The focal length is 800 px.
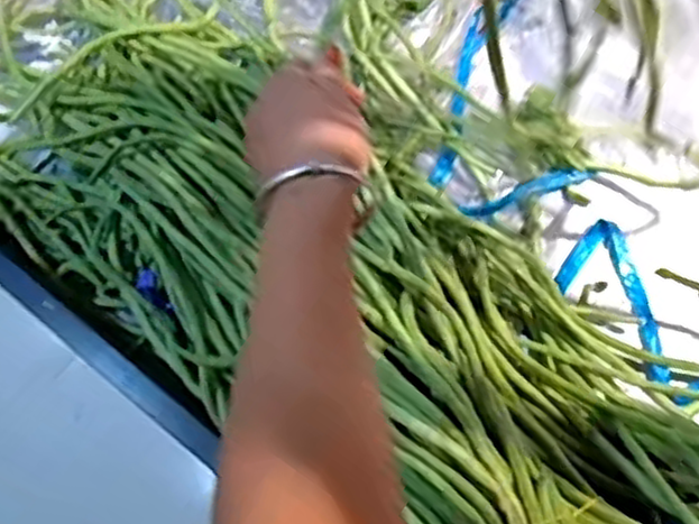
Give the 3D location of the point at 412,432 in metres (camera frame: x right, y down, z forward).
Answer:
(0.038, 0.097, 0.458)

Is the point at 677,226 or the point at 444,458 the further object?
the point at 677,226

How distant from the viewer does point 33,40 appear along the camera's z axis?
29.53 inches

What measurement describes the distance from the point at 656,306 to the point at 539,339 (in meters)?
0.099

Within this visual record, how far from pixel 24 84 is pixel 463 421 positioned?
49.7 cm

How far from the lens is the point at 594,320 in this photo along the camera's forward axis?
0.594 metres

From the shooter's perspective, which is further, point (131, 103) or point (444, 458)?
point (131, 103)

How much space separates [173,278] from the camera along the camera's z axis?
22.59 inches

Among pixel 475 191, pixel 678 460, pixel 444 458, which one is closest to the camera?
pixel 444 458

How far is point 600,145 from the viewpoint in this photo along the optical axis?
2.064 feet

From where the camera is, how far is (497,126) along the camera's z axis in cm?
65.2

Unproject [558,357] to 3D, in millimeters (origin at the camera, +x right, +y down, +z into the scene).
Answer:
(153, 69, 567)

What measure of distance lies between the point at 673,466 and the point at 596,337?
0.106 meters

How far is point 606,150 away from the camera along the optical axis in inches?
24.74

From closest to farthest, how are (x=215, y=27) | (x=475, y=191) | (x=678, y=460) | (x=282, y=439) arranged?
(x=282, y=439)
(x=678, y=460)
(x=475, y=191)
(x=215, y=27)

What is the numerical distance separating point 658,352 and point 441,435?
22.1cm

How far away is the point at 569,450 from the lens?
1.739 feet

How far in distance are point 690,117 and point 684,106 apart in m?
0.010

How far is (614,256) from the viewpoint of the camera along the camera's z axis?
0.607 m

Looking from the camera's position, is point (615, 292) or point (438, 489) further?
point (615, 292)

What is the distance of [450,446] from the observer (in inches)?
17.47

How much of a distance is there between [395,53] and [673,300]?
0.309 meters

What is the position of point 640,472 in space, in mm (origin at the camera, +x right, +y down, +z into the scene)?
(184, 133, 489)
